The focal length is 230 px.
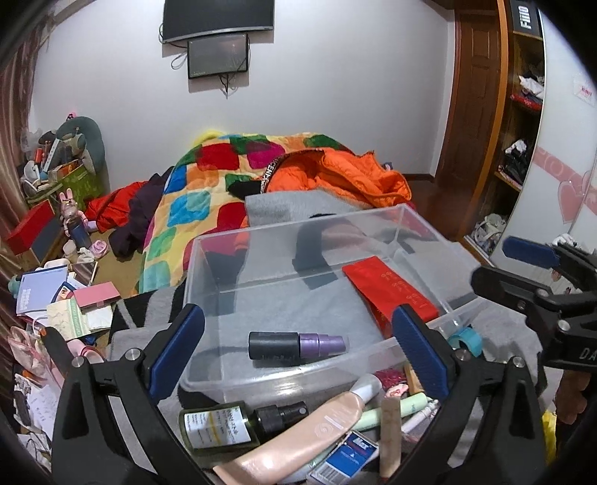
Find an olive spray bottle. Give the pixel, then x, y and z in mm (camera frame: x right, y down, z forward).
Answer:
(223, 428), at (-49, 123, 106)

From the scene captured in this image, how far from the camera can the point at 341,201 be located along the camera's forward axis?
0.48m

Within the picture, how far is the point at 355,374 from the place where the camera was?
0.15 metres

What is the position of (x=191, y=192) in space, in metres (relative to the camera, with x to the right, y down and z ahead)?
(-0.321, -0.146, 0.624)

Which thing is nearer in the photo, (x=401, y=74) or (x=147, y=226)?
(x=147, y=226)

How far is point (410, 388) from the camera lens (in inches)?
5.86

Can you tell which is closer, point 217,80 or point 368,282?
point 368,282

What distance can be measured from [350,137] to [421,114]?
0.81 m

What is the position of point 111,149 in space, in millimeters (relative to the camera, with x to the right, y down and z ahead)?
(-1403, -688, 1181)

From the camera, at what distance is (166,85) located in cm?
108.7

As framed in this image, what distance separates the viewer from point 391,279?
24.9cm

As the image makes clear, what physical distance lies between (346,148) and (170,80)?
128.7 cm

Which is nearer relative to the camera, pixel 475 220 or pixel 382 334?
pixel 382 334

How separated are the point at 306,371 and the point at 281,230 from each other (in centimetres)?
15.5

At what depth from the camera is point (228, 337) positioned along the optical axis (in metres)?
0.21

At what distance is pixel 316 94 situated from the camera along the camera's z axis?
4.764 feet

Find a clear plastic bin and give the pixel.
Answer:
(283, 377)

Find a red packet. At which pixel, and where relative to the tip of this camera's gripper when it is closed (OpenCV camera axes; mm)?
(388, 294), offset (95, 22, 96)

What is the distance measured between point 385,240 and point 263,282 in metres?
0.17

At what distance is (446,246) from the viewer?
0.669ft

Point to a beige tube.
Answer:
(298, 440)
